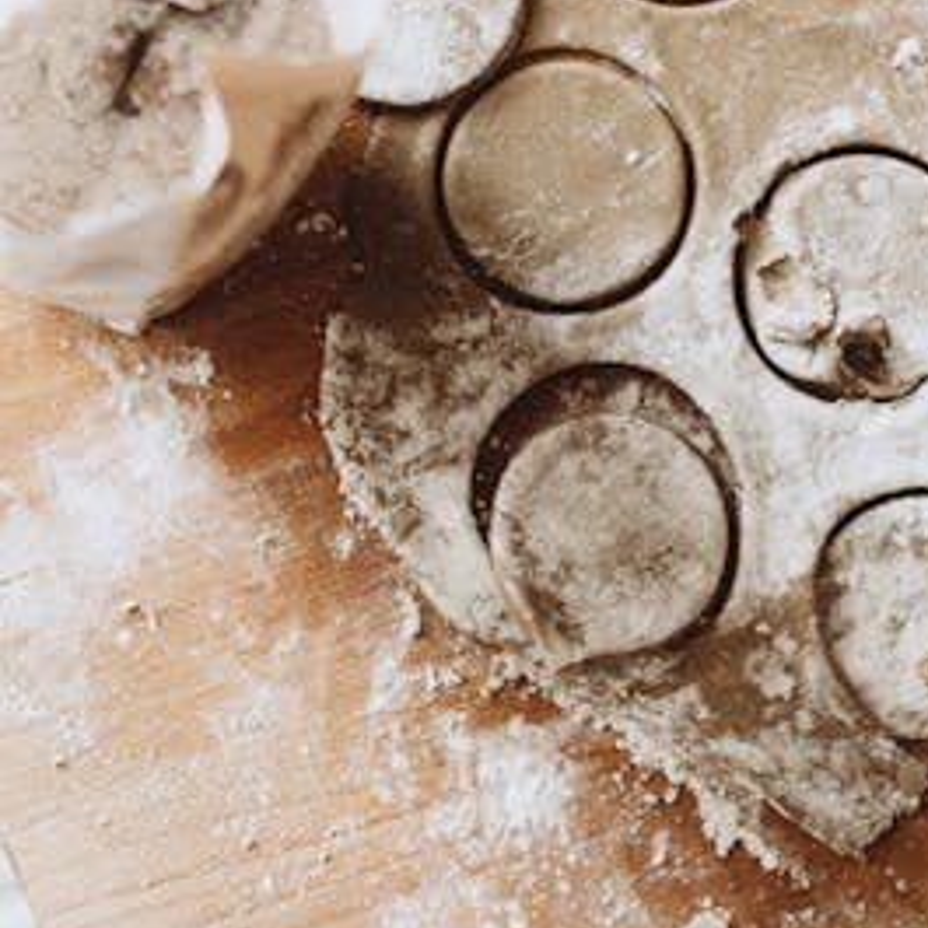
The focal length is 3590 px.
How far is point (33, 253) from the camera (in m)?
0.838
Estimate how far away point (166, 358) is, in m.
0.899
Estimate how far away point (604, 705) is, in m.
0.890
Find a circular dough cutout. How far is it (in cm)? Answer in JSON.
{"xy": [611, 527], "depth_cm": 89.2}
